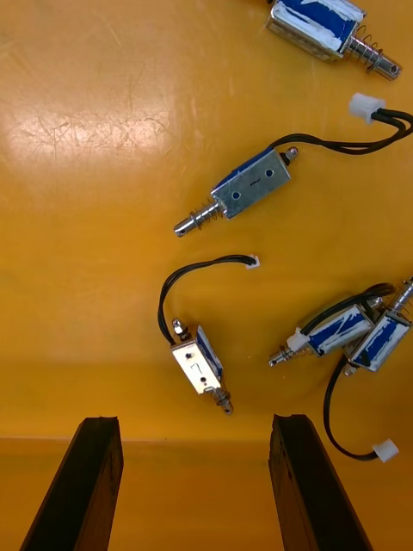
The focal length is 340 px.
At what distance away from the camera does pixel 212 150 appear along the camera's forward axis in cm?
14.1

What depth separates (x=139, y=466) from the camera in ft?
0.60

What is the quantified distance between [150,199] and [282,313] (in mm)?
83

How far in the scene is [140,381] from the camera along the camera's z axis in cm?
18.0

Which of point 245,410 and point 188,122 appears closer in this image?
point 188,122

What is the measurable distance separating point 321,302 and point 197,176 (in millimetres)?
84

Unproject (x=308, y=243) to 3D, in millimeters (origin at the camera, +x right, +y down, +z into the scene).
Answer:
(50, -11, 154)

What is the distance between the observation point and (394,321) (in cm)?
15.1

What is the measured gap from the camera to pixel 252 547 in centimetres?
14.6

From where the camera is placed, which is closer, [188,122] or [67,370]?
[188,122]

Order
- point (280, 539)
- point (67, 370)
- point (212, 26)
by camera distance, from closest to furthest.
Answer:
point (212, 26) → point (280, 539) → point (67, 370)

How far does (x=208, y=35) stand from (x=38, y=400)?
19.5cm

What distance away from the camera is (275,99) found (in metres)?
0.14

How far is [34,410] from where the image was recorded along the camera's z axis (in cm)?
18.7

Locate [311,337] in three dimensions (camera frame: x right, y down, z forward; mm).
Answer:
(53, 32, 156)

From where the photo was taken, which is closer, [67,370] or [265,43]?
[265,43]

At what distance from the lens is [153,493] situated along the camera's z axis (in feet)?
0.55

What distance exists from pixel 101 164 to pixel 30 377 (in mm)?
119

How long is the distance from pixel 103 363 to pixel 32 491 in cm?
7.2

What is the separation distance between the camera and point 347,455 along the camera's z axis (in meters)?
0.19

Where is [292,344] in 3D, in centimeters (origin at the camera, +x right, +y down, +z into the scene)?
(3.9, 3.2, 13.8)

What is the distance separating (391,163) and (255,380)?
0.12m

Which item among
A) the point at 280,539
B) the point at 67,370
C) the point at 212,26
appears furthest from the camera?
the point at 67,370
